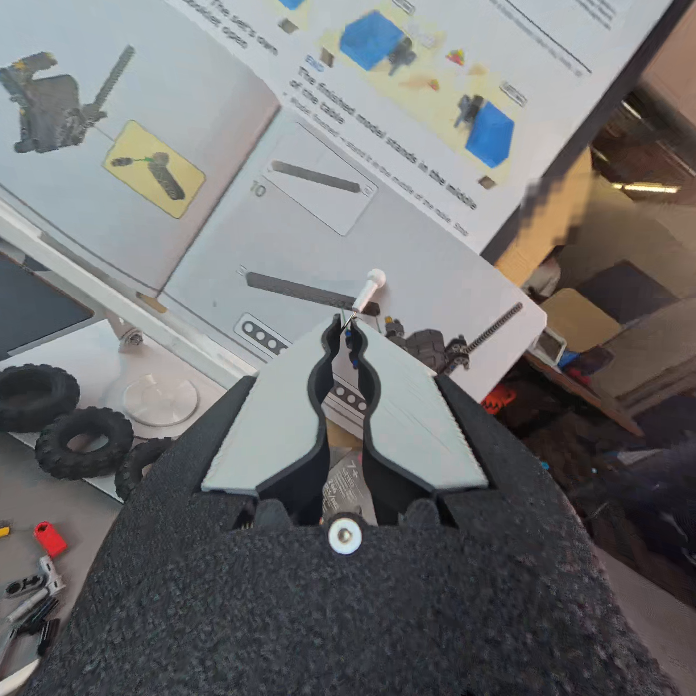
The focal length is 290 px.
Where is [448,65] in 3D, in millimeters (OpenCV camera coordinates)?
(53, -147, 152)

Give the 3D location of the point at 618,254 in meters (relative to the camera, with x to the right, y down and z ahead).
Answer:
(2.896, -0.999, 3.125)

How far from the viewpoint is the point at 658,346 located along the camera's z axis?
337.4cm

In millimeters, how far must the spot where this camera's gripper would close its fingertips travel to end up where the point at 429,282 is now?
52

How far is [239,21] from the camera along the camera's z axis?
5.93 inches

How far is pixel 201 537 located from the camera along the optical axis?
5.5 cm

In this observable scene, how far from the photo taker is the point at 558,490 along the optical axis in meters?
0.063

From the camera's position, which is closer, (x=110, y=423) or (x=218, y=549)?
(x=218, y=549)

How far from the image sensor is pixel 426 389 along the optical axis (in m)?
0.090

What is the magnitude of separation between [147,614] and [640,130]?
5.018 m

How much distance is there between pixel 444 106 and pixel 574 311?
1.657 meters

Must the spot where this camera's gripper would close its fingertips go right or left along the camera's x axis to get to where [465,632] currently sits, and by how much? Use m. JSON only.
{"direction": "right", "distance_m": 0.017}

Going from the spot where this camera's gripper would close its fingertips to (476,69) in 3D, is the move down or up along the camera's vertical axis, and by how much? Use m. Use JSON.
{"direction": "up", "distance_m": 0.131}

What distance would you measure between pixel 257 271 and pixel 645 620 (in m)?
0.663

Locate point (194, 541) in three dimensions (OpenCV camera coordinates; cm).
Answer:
(-2.9, 3.6, 5.4)

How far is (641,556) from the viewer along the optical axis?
2.080 meters

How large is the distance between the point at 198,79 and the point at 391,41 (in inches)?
4.04

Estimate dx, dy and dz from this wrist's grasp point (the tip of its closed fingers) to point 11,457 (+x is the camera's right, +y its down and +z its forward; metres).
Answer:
(-0.244, 0.094, 0.059)

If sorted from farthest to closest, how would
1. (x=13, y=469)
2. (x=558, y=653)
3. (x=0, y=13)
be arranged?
(x=13, y=469) → (x=0, y=13) → (x=558, y=653)

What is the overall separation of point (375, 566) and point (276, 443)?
36 millimetres

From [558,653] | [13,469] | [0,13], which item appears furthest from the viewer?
[13,469]

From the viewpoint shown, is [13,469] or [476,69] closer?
[476,69]

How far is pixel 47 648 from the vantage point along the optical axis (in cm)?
16.4

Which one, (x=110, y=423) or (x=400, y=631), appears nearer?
(x=400, y=631)

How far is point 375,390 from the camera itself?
9.6cm

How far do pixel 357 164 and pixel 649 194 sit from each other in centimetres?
481.5

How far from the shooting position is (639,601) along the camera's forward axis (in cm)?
42.2
